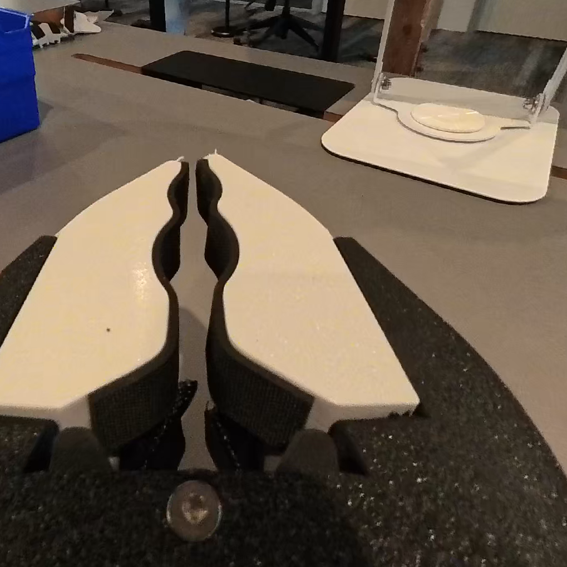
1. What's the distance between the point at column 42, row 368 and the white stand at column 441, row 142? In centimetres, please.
Approximately 40.7 cm
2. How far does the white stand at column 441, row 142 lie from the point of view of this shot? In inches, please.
Approximately 16.1 in
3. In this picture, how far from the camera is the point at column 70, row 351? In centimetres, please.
Approximately 6.8 cm
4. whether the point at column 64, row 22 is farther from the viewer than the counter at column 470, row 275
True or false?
True
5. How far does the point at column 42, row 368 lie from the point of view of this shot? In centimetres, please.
Approximately 6.5 cm
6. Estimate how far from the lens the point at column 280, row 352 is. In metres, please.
Approximately 0.074 m
